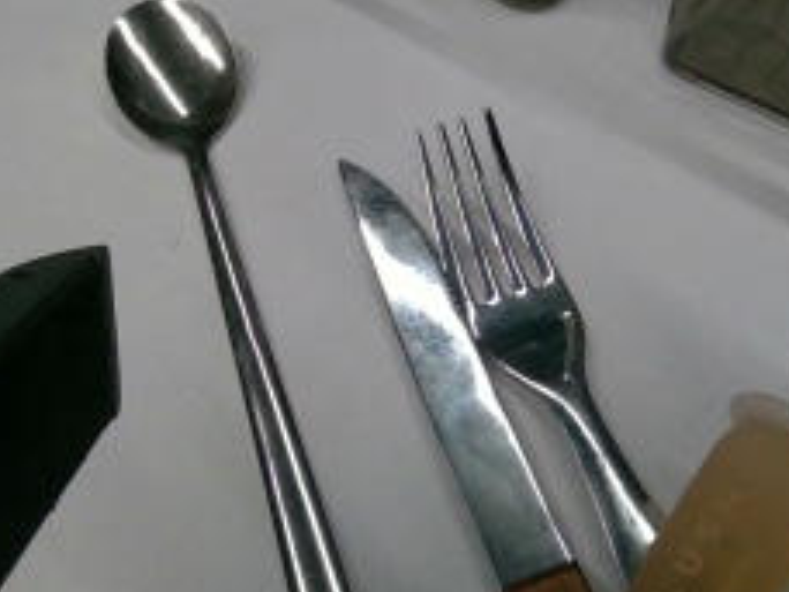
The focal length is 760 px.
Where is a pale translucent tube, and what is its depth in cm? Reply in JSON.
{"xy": [752, 510], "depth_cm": 10.7}
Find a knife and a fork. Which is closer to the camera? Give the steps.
Knife: pixel (545, 586), depth ≈ 11.9 cm
Fork: pixel (520, 309), depth ≈ 15.9 cm
Compare the depths: 11.9 < 15.9
Closer to the camera: knife
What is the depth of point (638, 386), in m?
0.147
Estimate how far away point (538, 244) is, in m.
0.169
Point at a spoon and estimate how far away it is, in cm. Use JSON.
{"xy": [167, 50], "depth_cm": 21.0}
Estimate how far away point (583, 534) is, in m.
0.130
